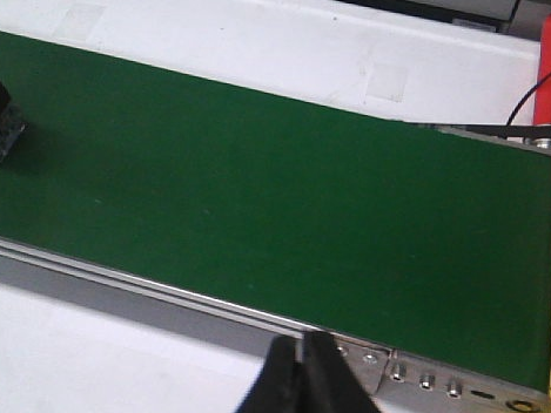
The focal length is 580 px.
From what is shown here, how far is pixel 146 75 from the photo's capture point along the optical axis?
39.3 cm

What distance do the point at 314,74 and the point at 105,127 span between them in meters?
0.196

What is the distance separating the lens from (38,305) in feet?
1.246

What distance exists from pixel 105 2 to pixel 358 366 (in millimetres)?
420

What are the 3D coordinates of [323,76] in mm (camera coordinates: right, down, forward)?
(41, -109, 490)

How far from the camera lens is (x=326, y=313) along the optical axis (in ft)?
0.973

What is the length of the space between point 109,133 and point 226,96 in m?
0.077

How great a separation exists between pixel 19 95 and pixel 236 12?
22.7cm

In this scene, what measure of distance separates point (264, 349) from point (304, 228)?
88mm

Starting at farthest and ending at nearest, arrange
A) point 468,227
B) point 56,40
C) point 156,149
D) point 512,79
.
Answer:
point 56,40
point 512,79
point 156,149
point 468,227

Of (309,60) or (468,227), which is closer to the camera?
(468,227)

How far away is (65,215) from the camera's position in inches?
13.10

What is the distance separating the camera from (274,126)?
0.367m

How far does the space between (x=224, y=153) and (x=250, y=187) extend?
1.19 inches

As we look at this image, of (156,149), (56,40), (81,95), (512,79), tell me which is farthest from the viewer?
(56,40)

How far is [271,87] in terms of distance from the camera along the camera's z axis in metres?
0.485

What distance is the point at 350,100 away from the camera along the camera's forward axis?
1.560 feet

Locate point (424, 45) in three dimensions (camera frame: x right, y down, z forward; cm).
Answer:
(13.1, -14.1, 50.8)

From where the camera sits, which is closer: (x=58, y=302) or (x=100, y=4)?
(x=58, y=302)

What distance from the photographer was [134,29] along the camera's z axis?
527 mm

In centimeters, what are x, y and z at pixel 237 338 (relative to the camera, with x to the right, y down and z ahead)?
(-2.4, 8.3, 36.4)

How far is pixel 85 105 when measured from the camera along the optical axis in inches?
14.98

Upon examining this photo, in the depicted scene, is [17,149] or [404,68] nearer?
[17,149]
